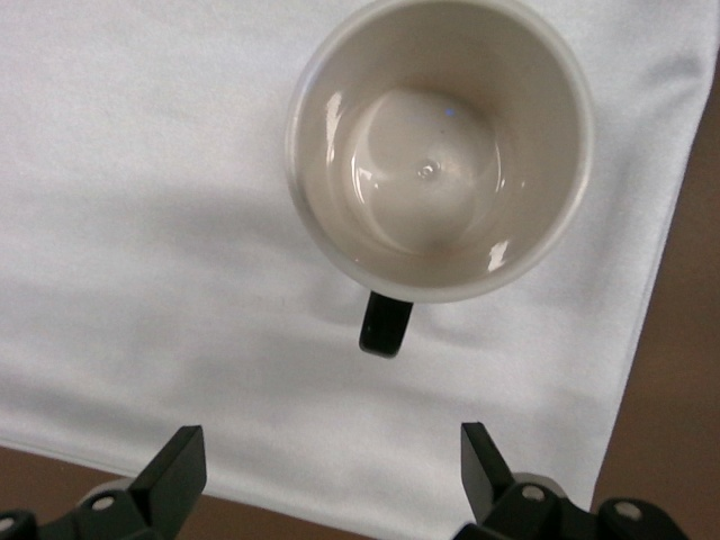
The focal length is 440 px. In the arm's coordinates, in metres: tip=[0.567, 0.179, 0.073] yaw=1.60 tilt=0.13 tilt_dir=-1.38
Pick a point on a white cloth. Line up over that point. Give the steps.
White cloth: at (171, 298)
Spot straight below the gripper: (356, 372)
Error right in the image ≈ -0.099 m
Error up in the image ≈ 0.037 m
Image right, in the arm's axes = (cos(yaw), sin(yaw)) = (cos(1.60), sin(1.60)) = (-0.029, 1.000)
Image up, in the arm's axes = (-sin(yaw), cos(yaw)) = (-1.000, -0.029)
Move = error right * image right + error up * image up = -0.099 * (-0.029, 1.000) + 0.037 * (-1.000, -0.029) = (-0.034, -0.100) m
Goal = tip + move = (0.567, 0.179) + (-0.034, -0.100) = (0.533, 0.079) m
Distance to move = sqrt((-0.034)^2 + (-0.100)^2) = 0.106 m
Lined up already (within 0.02 m)? 0.106 >= 0.02, so no
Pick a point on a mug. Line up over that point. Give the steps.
Mug: at (439, 143)
Spot straight below the gripper: (356, 372)
Error right in the image ≈ 0.040 m
Error up in the image ≈ 0.113 m
Image right, in the arm's axes = (cos(yaw), sin(yaw)) = (cos(1.60), sin(1.60)) = (-0.029, 1.000)
Image up, in the arm's axes = (-sin(yaw), cos(yaw)) = (-1.000, -0.029)
Move = error right * image right + error up * image up = 0.040 * (-0.029, 1.000) + 0.113 * (-1.000, -0.029) = (-0.114, 0.037) m
Goal = tip + move = (0.567, 0.179) + (-0.114, 0.037) = (0.453, 0.216) m
Distance to move = sqrt((-0.114)^2 + 0.037^2) = 0.120 m
Lined up already (within 0.02 m)? 0.120 >= 0.02, so no
